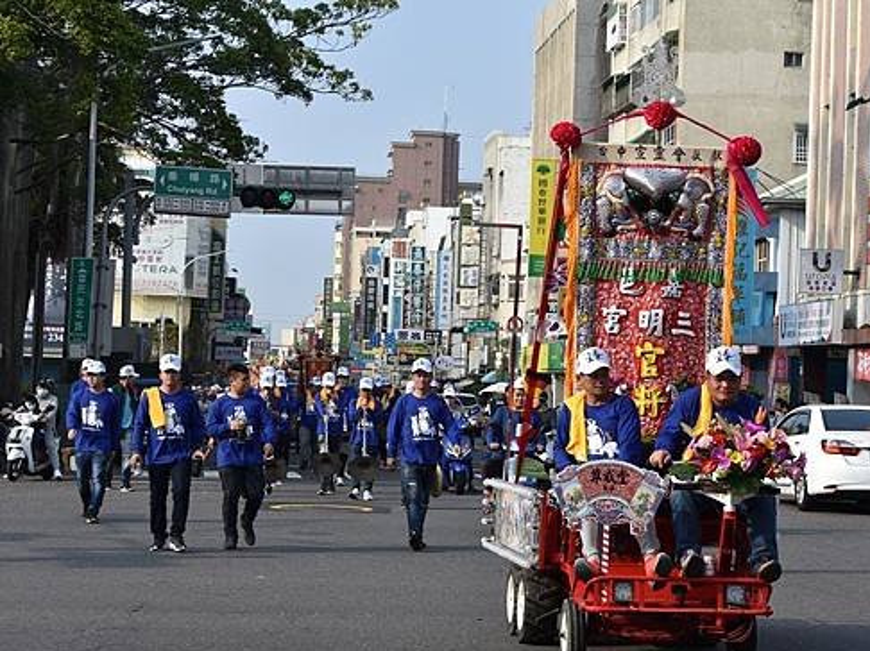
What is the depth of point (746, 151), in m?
14.719
